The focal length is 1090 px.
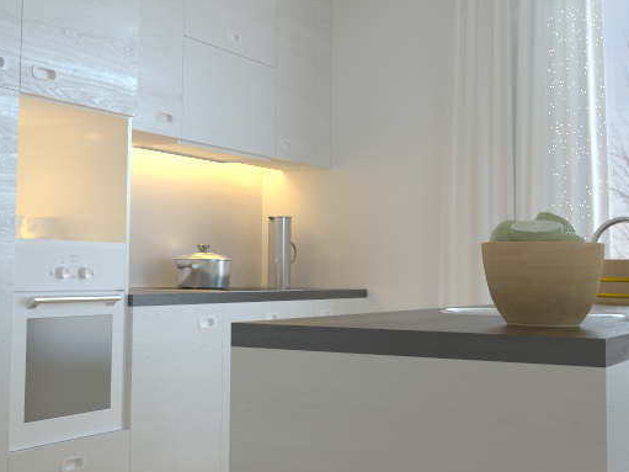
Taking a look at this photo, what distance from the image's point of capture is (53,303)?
3284mm

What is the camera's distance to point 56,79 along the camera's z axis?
10.7 feet

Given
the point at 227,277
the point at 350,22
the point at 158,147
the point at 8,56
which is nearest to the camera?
the point at 8,56

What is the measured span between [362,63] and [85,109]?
232cm

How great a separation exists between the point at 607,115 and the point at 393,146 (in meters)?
1.00

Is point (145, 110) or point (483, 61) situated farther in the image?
point (483, 61)

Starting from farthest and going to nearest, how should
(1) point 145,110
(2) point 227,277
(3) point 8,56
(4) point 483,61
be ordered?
(4) point 483,61 → (2) point 227,277 → (1) point 145,110 → (3) point 8,56

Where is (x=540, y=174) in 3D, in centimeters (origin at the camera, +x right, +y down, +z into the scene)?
(101, -28, 499)

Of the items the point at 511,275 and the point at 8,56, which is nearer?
the point at 511,275

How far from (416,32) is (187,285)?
67.7 inches

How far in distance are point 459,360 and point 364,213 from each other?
3.81 m

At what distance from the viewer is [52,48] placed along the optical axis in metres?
3.24

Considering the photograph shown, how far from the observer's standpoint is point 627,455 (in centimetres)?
169

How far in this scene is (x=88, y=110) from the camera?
3.44m

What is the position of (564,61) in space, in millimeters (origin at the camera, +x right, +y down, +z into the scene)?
(1115, -786, 4972)

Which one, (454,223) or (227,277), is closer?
(227,277)

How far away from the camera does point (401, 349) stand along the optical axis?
5.57ft

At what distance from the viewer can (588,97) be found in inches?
194

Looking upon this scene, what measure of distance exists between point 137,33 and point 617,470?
2494 mm

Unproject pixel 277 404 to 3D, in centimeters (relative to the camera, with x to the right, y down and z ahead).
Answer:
(-6, 27, 179)

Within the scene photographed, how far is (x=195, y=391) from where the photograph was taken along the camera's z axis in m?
3.99

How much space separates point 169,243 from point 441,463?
132 inches

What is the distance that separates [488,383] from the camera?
1.64 meters
